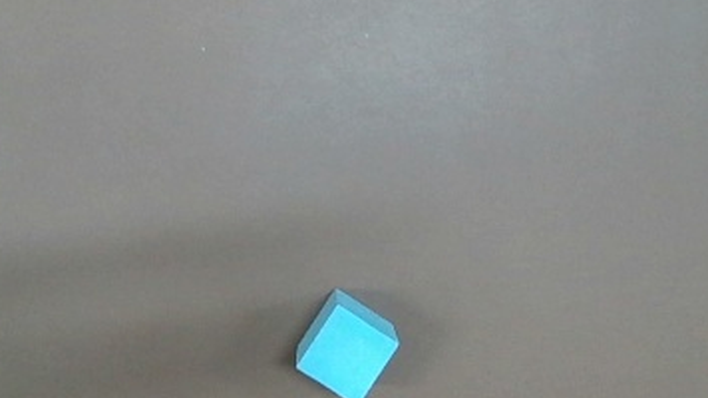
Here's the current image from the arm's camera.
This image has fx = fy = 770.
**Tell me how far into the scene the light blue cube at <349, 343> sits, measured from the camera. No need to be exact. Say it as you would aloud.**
Twenty-four inches

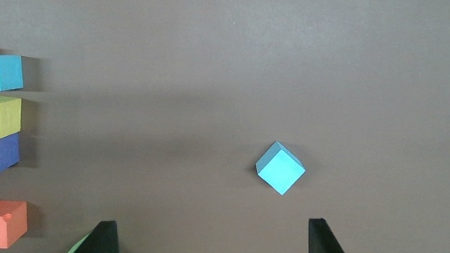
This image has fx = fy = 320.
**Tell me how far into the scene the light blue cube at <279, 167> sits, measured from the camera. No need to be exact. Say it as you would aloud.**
Twenty-two inches

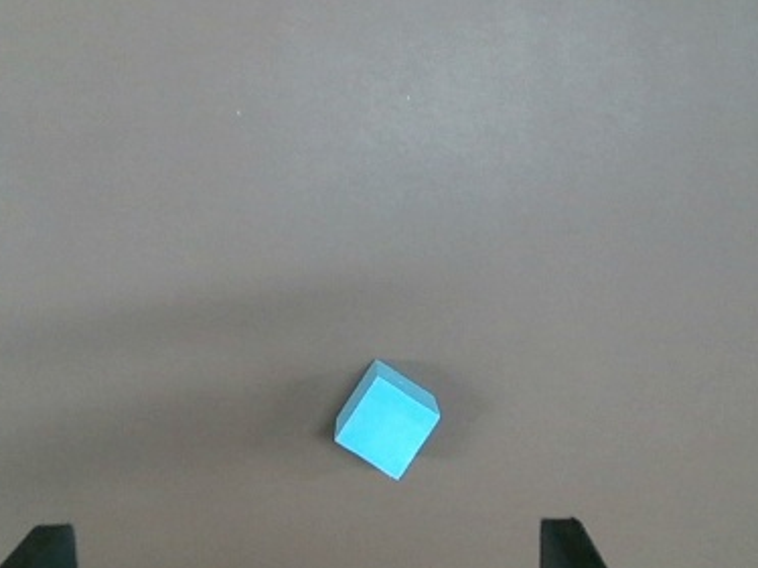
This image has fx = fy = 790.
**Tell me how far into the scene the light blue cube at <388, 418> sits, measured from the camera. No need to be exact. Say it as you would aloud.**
Twenty-four inches

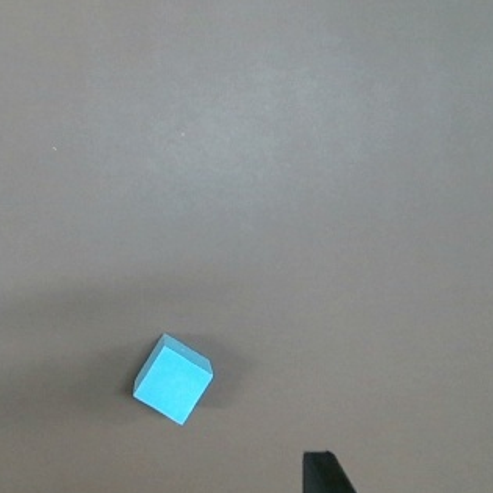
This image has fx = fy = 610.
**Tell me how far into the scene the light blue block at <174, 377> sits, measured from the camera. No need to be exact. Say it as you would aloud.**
Twenty-four inches

